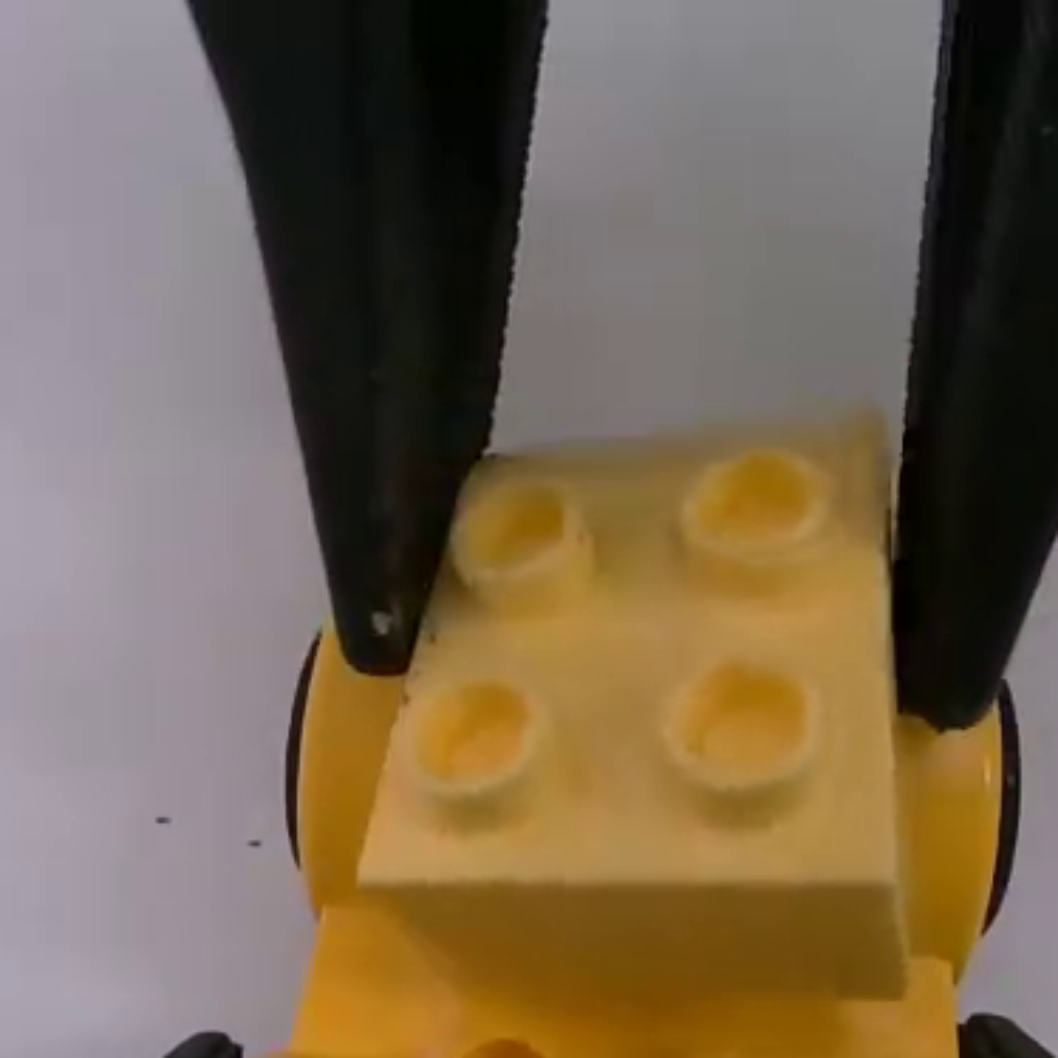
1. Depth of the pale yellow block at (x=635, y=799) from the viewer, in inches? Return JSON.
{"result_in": 2.7}
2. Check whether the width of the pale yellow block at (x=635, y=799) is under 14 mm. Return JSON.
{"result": false}
